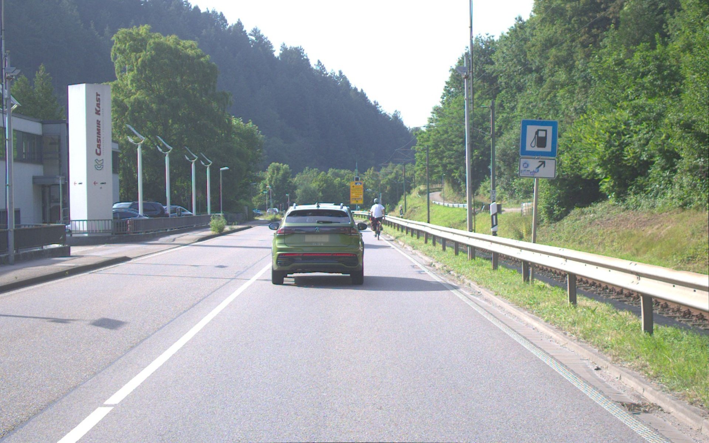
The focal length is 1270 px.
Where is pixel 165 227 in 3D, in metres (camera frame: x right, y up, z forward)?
(-7.93, -0.45, 53.81)

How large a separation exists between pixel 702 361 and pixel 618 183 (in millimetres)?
51888

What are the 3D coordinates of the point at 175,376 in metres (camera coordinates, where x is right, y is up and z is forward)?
(-1.53, -1.38, 11.00)

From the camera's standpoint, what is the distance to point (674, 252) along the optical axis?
141ft

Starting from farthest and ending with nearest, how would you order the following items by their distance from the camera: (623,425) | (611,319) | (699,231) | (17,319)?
(699,231) → (17,319) → (611,319) → (623,425)

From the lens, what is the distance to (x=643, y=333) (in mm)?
13466

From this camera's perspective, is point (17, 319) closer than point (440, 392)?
No

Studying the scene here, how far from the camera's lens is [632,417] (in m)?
9.10

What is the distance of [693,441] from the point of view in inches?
330

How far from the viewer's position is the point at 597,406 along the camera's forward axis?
382 inches

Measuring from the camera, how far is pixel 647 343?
1209 centimetres

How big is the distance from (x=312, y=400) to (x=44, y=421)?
82.6 inches

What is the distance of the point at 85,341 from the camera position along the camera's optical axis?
45.4ft

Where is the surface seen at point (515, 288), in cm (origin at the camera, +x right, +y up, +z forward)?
(261, -114, 2027)

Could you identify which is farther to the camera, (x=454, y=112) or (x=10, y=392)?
(x=454, y=112)

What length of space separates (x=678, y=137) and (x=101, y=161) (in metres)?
23.8

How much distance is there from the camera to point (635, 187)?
61.1 meters

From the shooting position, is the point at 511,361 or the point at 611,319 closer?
the point at 511,361

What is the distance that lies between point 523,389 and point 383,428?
216cm

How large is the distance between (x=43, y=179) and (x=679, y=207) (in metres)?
33.4

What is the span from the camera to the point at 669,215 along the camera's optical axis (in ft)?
169

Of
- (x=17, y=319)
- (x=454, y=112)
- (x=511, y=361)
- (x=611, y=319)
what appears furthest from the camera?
(x=454, y=112)

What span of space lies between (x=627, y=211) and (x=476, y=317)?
147ft
